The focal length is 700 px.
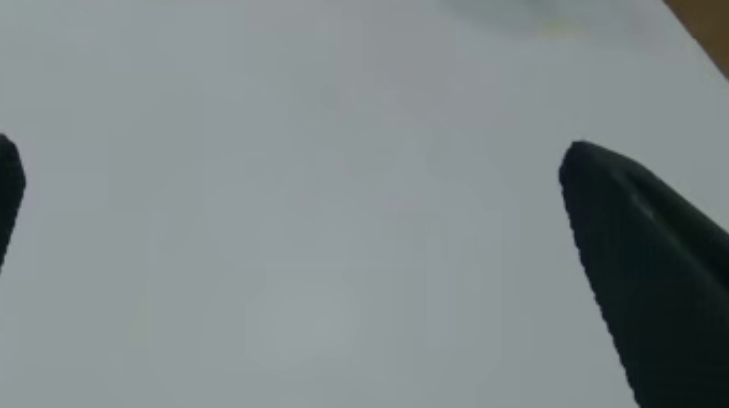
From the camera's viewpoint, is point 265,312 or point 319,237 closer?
point 265,312

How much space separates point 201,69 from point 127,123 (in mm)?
61

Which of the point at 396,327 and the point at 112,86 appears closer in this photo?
the point at 396,327

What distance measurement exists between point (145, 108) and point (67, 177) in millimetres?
62

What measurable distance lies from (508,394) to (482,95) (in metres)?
0.189

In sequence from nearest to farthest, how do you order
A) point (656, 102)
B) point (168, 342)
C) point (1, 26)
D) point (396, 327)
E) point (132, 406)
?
point (132, 406), point (168, 342), point (396, 327), point (1, 26), point (656, 102)

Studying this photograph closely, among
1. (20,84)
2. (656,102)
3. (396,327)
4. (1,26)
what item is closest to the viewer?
(396,327)

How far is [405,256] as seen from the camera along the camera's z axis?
31.1 cm

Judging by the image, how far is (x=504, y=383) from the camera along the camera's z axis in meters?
0.276

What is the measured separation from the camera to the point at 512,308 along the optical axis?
0.303m

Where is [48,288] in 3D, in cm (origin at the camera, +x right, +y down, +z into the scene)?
(-12.4, 3.4, 25.8)

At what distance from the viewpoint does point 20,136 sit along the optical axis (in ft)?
1.026

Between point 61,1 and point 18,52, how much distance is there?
0.060m

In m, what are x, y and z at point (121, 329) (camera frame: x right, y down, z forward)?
(-0.091, 0.048, 0.253)

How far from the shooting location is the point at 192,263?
0.927 feet

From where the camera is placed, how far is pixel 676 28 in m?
0.504

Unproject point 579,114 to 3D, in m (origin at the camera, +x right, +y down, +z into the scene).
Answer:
(0.116, -0.050, 0.413)

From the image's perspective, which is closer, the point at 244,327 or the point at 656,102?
the point at 244,327

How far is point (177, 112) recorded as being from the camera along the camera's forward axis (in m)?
0.348

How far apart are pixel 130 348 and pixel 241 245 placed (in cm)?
6.8

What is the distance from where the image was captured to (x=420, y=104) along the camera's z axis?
393 millimetres

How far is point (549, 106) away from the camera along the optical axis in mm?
413

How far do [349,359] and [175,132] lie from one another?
146mm
